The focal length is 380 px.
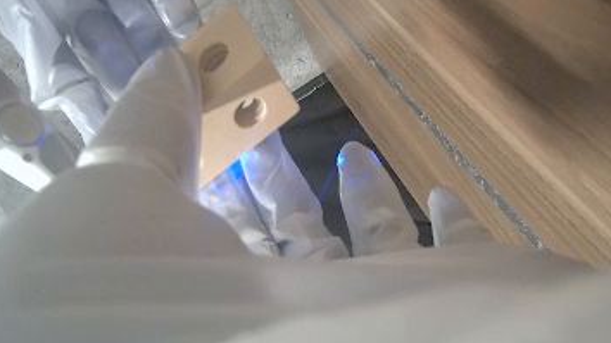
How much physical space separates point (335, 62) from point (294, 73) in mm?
252

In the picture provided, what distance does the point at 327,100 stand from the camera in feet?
2.665

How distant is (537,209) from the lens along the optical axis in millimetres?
247

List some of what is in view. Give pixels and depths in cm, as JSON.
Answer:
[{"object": "wooden block", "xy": [230, 90], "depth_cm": 13.9}]

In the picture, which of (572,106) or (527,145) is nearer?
(572,106)

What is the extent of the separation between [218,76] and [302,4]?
556mm

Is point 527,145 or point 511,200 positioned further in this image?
point 511,200

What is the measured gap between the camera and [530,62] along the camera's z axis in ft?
0.618

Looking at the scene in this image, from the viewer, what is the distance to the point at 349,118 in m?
0.758

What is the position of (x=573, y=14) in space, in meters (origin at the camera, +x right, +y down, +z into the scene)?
(0.102, -0.054, 0.152)

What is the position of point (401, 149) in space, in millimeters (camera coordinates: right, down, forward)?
(128, -25, 517)

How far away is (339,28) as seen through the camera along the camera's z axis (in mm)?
509

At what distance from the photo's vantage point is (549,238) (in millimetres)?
250

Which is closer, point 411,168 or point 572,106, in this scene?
point 572,106

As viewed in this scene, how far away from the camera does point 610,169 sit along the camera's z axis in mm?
169

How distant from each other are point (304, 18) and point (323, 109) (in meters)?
0.166

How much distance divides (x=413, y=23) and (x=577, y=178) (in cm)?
15.6

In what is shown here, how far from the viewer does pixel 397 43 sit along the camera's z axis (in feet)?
1.126
